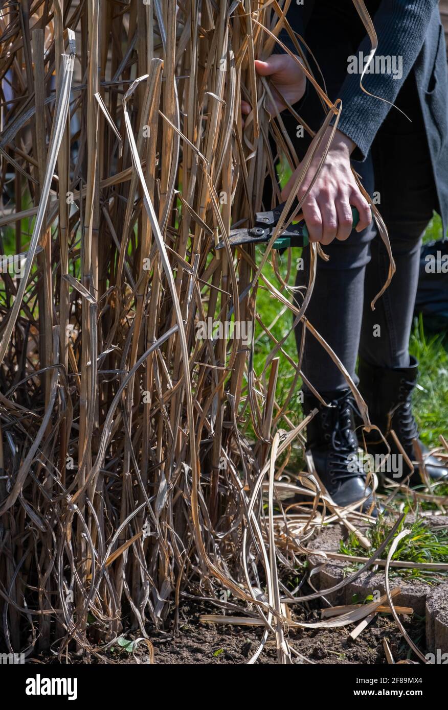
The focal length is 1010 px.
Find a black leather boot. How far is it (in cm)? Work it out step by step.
Location: (336, 448)
Edges: (323, 395), (351, 503)
Apparent size = sqrt((351 - 323)**2 + (503 - 395)**2) = 112 px
Actual size ~ 18.8 cm
Depth = focal length * actual size / apparent size = 1010 * 18.8 / 112 = 169.5 cm
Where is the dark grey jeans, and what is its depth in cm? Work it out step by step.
Location: (367, 246)
Edges: (344, 388), (409, 76)
Apparent size = sqrt((409 - 344)**2 + (388 - 76)**2) = 319 px
Actual size ~ 54.1 cm
Depth = focal length * actual size / apparent size = 1010 * 54.1 / 319 = 171.3 cm
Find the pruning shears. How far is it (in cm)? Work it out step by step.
Location: (269, 227)
Edges: (218, 241), (358, 218)
Apparent size = sqrt((358 - 218)**2 + (241 - 218)**2) = 142 px
Actual size ~ 18.7 cm
Depth = focal length * actual size / apparent size = 1010 * 18.7 / 142 = 133.0 cm
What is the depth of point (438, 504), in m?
1.737
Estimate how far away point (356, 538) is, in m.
1.562
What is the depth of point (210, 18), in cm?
126.0
